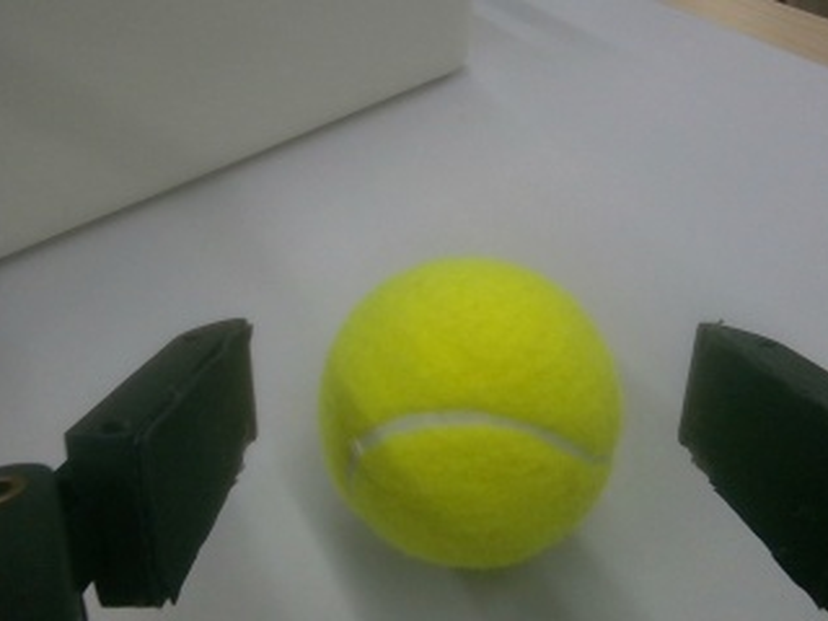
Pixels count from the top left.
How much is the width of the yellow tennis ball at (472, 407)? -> 2.4 in
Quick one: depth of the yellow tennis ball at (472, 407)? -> 3.9 in
